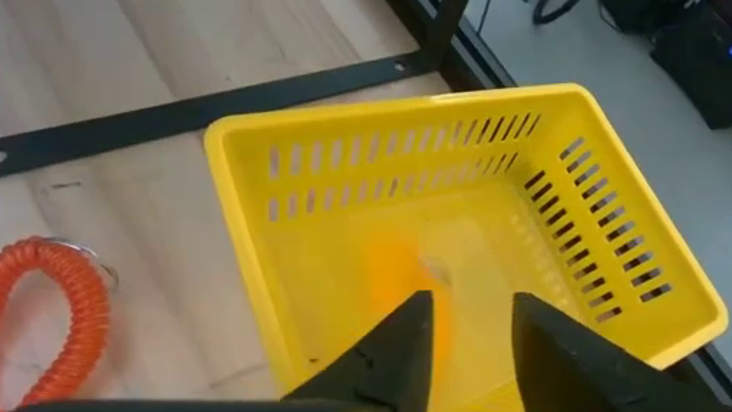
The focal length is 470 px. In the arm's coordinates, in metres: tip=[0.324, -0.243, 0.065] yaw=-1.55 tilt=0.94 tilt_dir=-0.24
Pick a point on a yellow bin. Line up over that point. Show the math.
Yellow bin: pixel (414, 114)
Going straight down, the gripper lands at: (396, 379)
Offset right in the picture: about -0.012 m, ignoring height (the point only appears right of the landing spot because of the viewpoint)
Offset up in the picture: about 0.077 m
Picture right, in the arm's axes = (cos(yaw), sin(yaw)) = (cos(-1.55), sin(-1.55)) = (0.021, -1.000)
Picture up, in the arm's axes = (-sin(yaw), cos(yaw)) = (1.000, 0.021)
Move = offset right * picture right + offset up * picture up = -0.012 * (0.021, -1.000) + 0.077 * (1.000, 0.021) = (0.077, 0.014) m
Target = tip + move = (0.324, -0.243) + (0.077, 0.014) = (0.401, -0.229) m
Length of the move = sqrt(0.077^2 + 0.014^2) = 0.078 m
Lined up already (within 0.02 m)? 0.078 >= 0.02, so no
